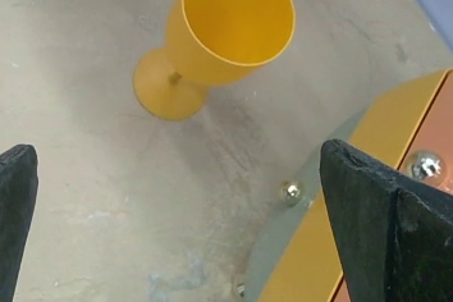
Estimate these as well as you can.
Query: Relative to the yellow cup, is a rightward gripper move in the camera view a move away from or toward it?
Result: Toward
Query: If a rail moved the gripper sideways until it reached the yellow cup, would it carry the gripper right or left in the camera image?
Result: Right
